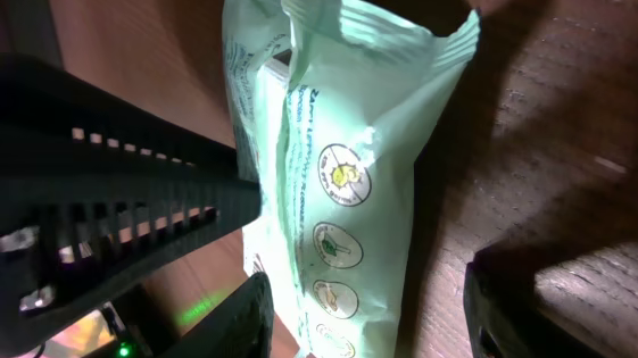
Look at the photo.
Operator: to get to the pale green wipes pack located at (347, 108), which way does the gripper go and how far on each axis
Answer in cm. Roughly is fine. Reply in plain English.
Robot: 0 cm left, 5 cm up and 1 cm forward, relative to the hand.
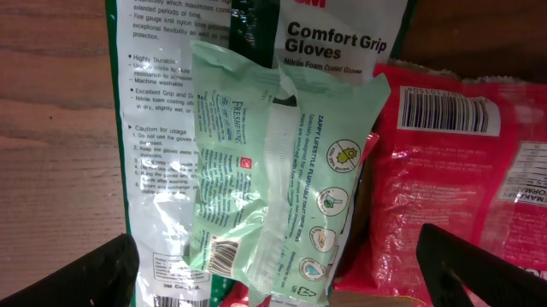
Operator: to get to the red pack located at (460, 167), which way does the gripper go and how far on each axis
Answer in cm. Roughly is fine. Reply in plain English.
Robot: 9 cm right, 1 cm up and 4 cm forward, relative to the hand.
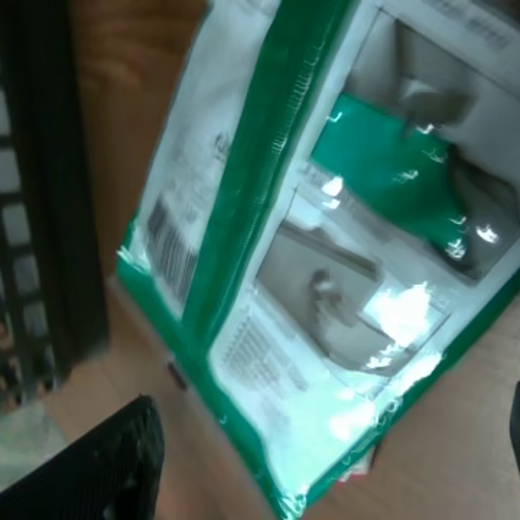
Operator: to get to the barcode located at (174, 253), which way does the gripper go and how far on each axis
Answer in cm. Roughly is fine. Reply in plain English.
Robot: 5 cm left, 0 cm up and 8 cm forward, relative to the hand.
